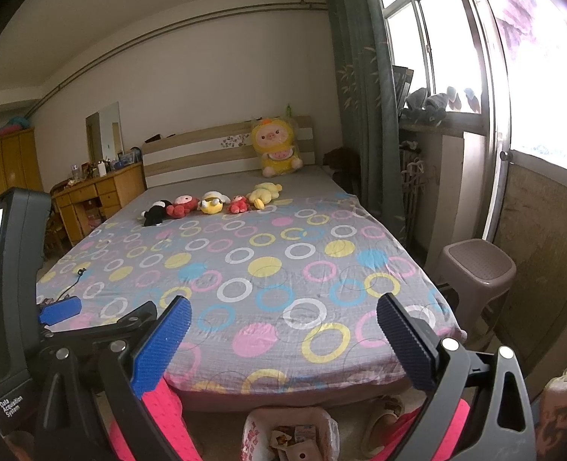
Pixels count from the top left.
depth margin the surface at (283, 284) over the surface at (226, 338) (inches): 6.7
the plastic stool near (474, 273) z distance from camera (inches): 21.7
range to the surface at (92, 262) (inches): 34.2
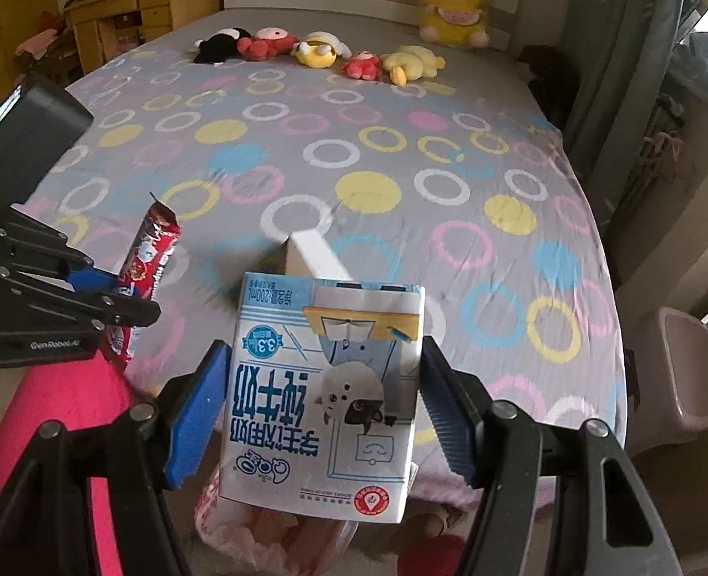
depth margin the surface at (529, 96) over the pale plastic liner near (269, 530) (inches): 18.7
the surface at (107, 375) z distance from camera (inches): 13.0
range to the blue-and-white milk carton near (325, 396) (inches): 4.1
